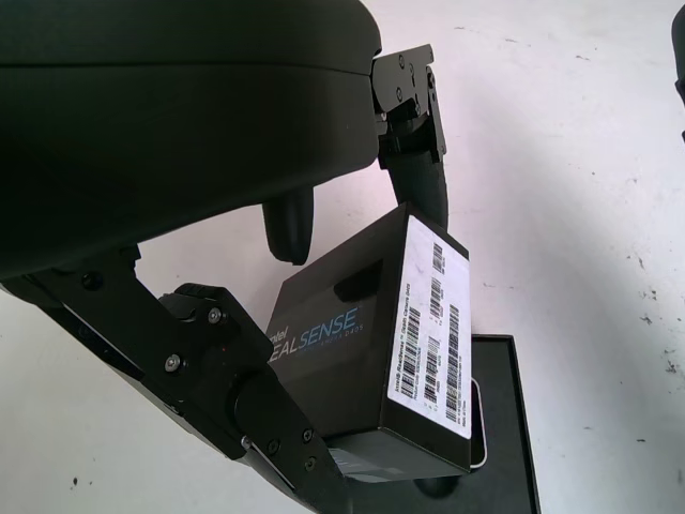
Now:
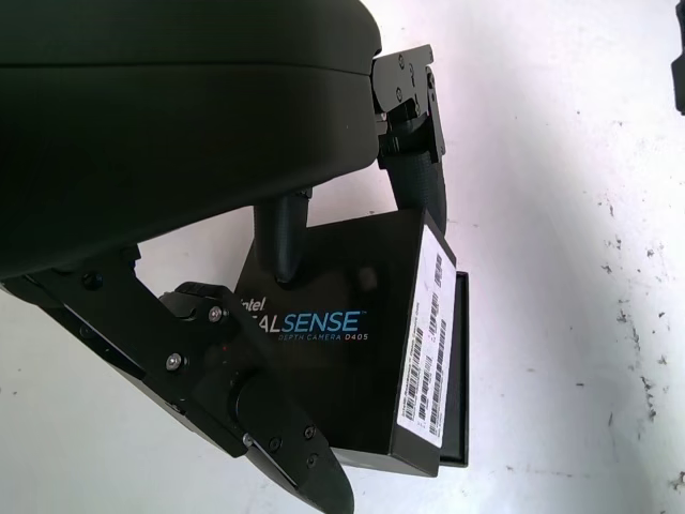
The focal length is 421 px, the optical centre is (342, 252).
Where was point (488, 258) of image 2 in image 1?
[528, 318]
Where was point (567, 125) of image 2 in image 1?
[585, 186]
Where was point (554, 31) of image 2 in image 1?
[559, 102]
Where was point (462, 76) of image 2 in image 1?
[480, 150]
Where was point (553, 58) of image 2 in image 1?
[562, 126]
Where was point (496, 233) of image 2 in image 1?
[532, 294]
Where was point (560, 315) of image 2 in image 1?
[608, 369]
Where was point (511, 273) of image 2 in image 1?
[552, 331]
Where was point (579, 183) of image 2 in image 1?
[605, 239]
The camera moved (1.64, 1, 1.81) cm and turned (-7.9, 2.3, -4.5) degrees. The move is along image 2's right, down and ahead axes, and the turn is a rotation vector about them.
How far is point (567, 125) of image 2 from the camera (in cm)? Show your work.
In image 1: (585, 186)
Lens distortion: small
With the camera's turn undone = (585, 186) rotated by (7.9, -2.3, 4.5) degrees = (576, 146)
Parallax in y = 146 - 125 = 21 px
Pixels from centre = 146 - 252 = -106 px
Depth = (focal length * move down - pixels from centre * move ahead) / parallax = (421 * 1 - (-106) * 1.81) / 21 = (421 - (-191.86)) / 21 = 612.86 / 21 = 29.2 cm
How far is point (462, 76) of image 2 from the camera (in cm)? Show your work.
In image 1: (480, 150)
Lens distortion: small
With the camera's turn undone = (480, 150) rotated by (7.9, -2.3, 4.5) degrees = (477, 99)
Parallax in y = 99 - 76 = 23 px
Pixels from centre = 99 - 252 = -153 px
Depth = (focal length * move down - pixels from centre * move ahead) / parallax = (421 * 1 - (-153) * 1.81) / 23 = (421 - (-276.93)) / 23 = 697.93 / 23 = 30.3 cm
